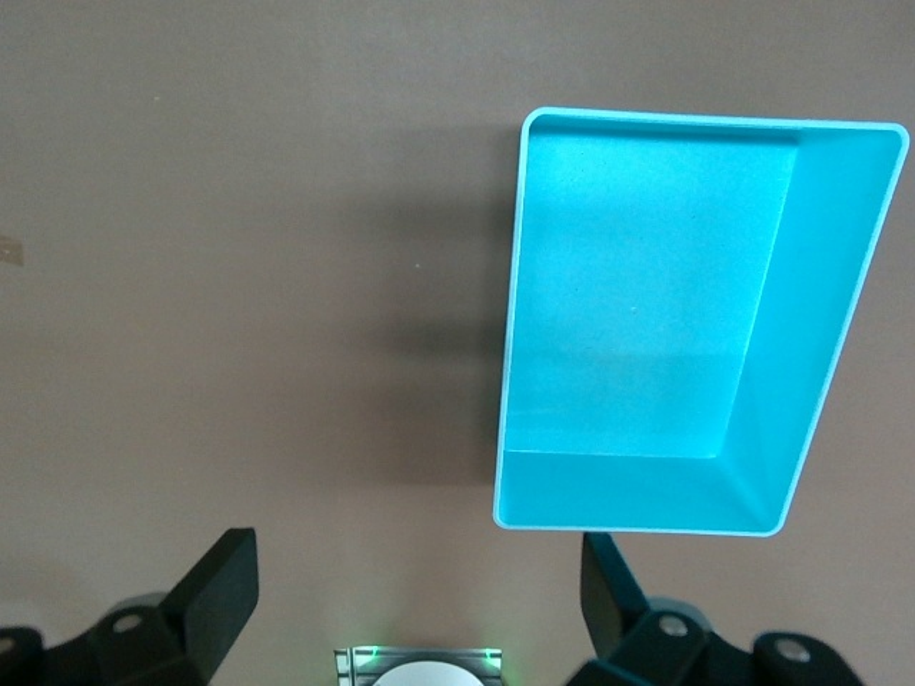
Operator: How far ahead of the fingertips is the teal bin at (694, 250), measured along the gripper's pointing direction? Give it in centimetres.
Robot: 31 cm.
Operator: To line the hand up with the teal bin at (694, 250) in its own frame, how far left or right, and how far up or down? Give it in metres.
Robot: It's 0.21 m right and 0.10 m up.
